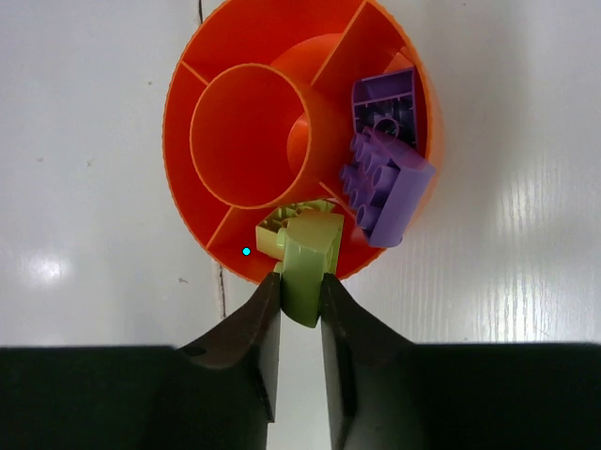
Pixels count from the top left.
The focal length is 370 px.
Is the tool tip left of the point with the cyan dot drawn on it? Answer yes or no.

No.

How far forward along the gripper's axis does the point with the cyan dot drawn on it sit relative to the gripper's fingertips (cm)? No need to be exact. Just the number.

5

